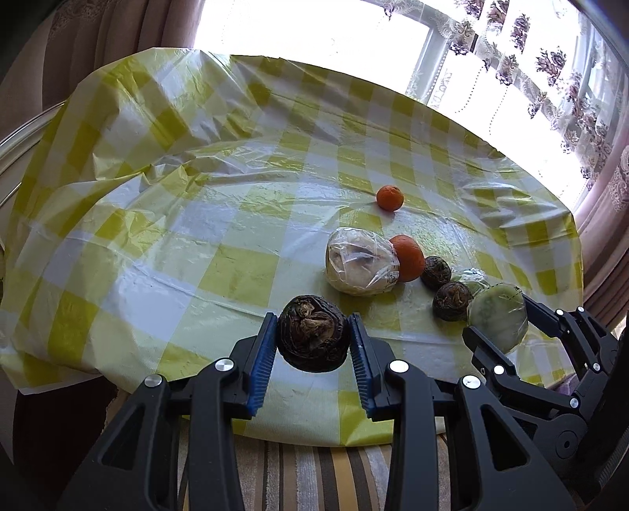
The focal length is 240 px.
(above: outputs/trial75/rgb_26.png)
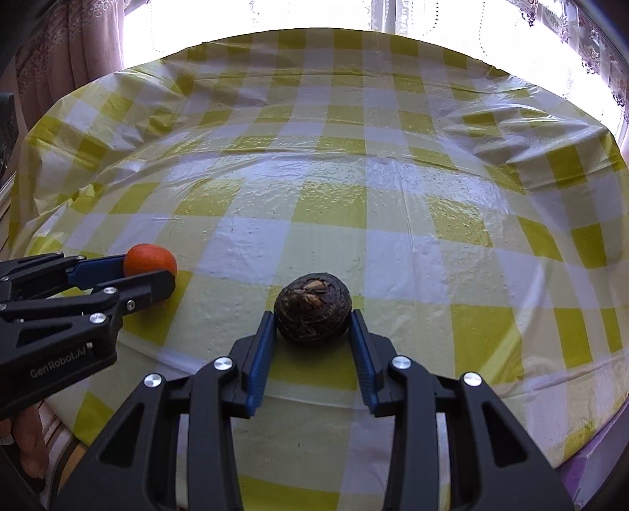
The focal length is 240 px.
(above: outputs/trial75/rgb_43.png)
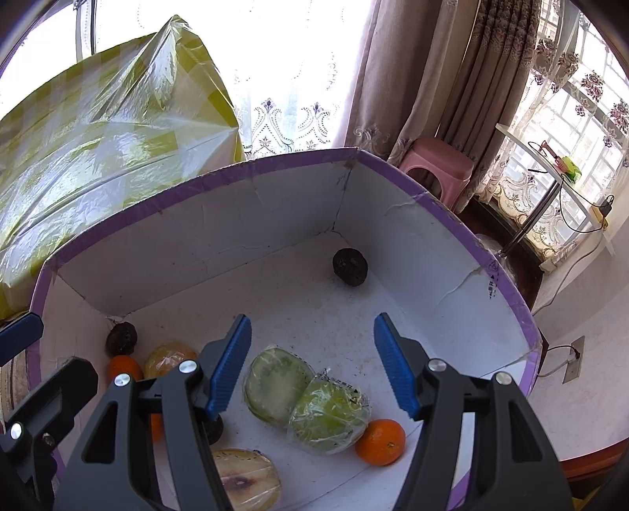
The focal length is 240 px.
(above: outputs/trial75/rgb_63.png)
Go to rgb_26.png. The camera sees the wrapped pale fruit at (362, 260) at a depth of 19.4 cm.
